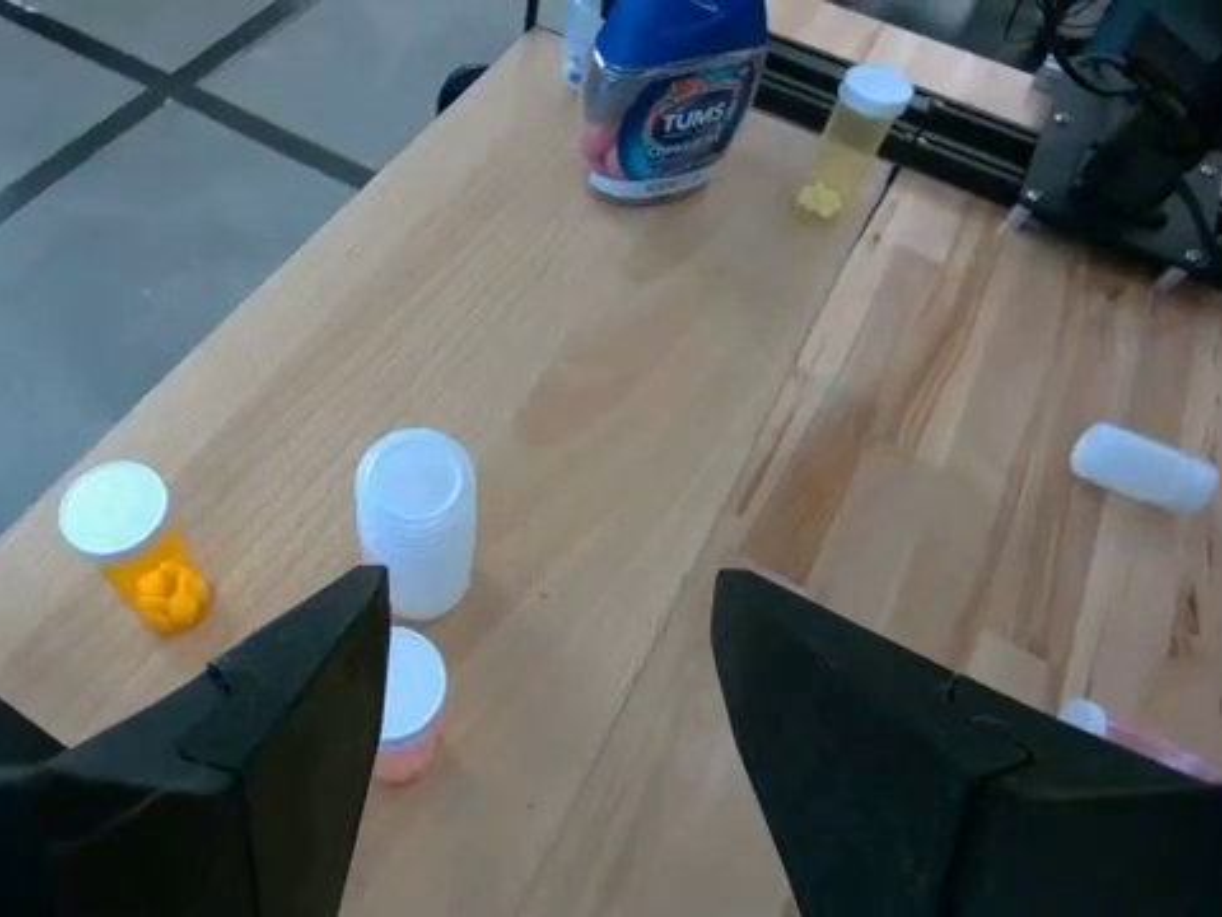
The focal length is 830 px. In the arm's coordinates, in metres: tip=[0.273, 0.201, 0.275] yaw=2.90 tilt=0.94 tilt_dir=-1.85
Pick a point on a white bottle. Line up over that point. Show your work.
White bottle: pixel (413, 518)
Spot straight below the gripper: (507, 822)
Offset right in the image ≈ -0.027 m
Offset up in the image ≈ 0.060 m
Image right, in the arm's axes = (cos(yaw), sin(yaw)) = (cos(2.90), sin(2.90)) = (-0.971, 0.239)
Image up, in the arm's axes = (-sin(yaw), cos(yaw)) = (-0.239, -0.971)
Move = offset right * image right + offset up * image up = -0.027 * (-0.971, 0.239) + 0.060 * (-0.239, -0.971) = (0.012, -0.065) m
Goal = tip + move = (0.273, 0.201) + (0.012, -0.065) = (0.285, 0.136) m
Length of the move = sqrt(0.012^2 + (-0.065)^2) = 0.066 m
Already lined up (within 0.02 m)? 0.066 >= 0.02, so no
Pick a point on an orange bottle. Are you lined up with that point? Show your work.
Orange bottle: pixel (136, 541)
Spot straight below the gripper: (507, 822)
Offset right in the image ≈ -0.094 m
Offset up in the image ≈ 0.051 m
Image right, in the arm's axes = (cos(yaw), sin(yaw)) = (cos(2.90), sin(2.90)) = (-0.971, 0.239)
Image up, in the arm's axes = (-sin(yaw), cos(yaw)) = (-0.239, -0.971)
Move = offset right * image right + offset up * image up = -0.094 * (-0.971, 0.239) + 0.051 * (-0.239, -0.971) = (0.079, -0.072) m
Goal = tip + move = (0.273, 0.201) + (0.079, -0.072) = (0.352, 0.129) m
Length of the move = sqrt(0.079^2 + (-0.072)^2) = 0.107 m
Lined up (within 0.02 m)? 0.107 >= 0.02, so no
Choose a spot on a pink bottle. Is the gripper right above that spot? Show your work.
Pink bottle: pixel (406, 706)
Spot straight below the gripper: (507, 822)
Offset right in the image ≈ -0.026 m
Offset up in the image ≈ 0.012 m
Image right, in the arm's axes = (cos(yaw), sin(yaw)) = (cos(2.90), sin(2.90)) = (-0.971, 0.239)
Image up, in the arm's axes = (-sin(yaw), cos(yaw)) = (-0.239, -0.971)
Move = offset right * image right + offset up * image up = -0.026 * (-0.971, 0.239) + 0.012 * (-0.239, -0.971) = (0.022, -0.018) m
Goal = tip + move = (0.273, 0.201) + (0.022, -0.018) = (0.295, 0.183) m
Length of the move = sqrt(0.022^2 + (-0.018)^2) = 0.028 m
Lined up (within 0.02 m)? 0.028 >= 0.02, so no
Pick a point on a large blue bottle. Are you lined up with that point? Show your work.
Large blue bottle: pixel (675, 103)
Spot straight below the gripper: (507, 822)
Offset right in the image ≈ 0.065 m
Offset up in the image ≈ 0.250 m
Image right, in the arm's axes = (cos(yaw), sin(yaw)) = (cos(2.90), sin(2.90)) = (-0.971, 0.239)
Image up, in the arm's axes = (-sin(yaw), cos(yaw)) = (-0.239, -0.971)
Move = offset right * image right + offset up * image up = 0.065 * (-0.971, 0.239) + 0.250 * (-0.239, -0.971) = (-0.123, -0.227) m
Goal = tip + move = (0.273, 0.201) + (-0.123, -0.227) = (0.150, -0.026) m
Length of the move = sqrt((-0.123)^2 + (-0.227)^2) = 0.258 m
Lined up (within 0.02 m)? 0.258 >= 0.02, so no
